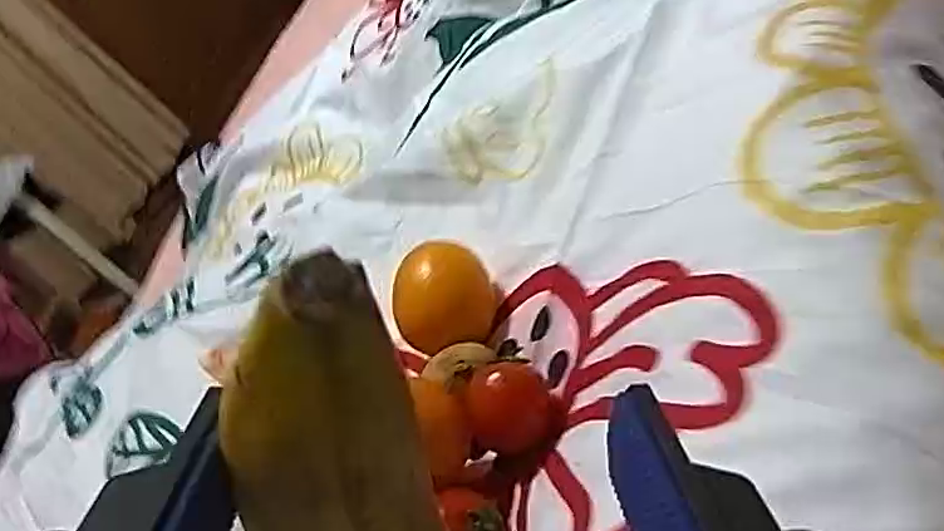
Swiping on a touchscreen showing this image from the banana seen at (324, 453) straight over to the red tomato seen at (512, 408), would the swipe go left or right?
Answer:
right
If the camera pans steadily, which direction, left or right, makes the banana drop out of view soonest?
Answer:
right
Is it true that the banana is closer to the camera than the red tomato seen at (512, 408)?
Answer:
yes
